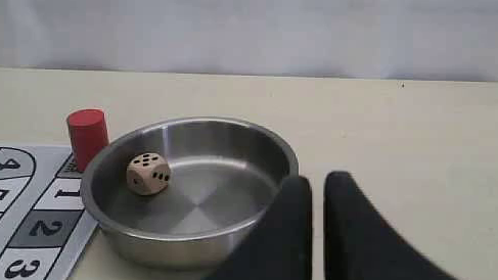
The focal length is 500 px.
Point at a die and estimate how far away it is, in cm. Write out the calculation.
Position in the image: (146, 172)
Endpoints: (126, 174), (170, 174)
Span in pixels = 170 − 126 = 44 px
Physical span ≈ 3.9 cm
Distance = focal length × physical span ÷ span in pixels = 500 × 3.9 ÷ 44 = 44.3 cm
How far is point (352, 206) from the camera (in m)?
0.097
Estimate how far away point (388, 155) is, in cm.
53.8
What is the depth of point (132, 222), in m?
0.434
